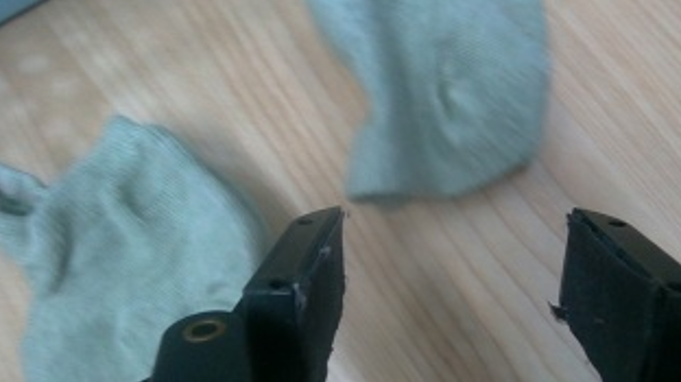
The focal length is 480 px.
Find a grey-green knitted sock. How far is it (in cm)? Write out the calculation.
Position in the image: (134, 241)
Opposite edges: (32, 286), (253, 212)
Apparent size = sqrt((253 - 32)^2 + (286 - 212)^2) = 233 px
Physical size: about 5.8 cm
Distance from the camera = focal length * physical size / apparent size = 480 * 5.8 / 233 = 11.9 cm
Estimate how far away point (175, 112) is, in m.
0.15
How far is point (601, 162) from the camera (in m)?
0.15
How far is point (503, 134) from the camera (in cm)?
13.3
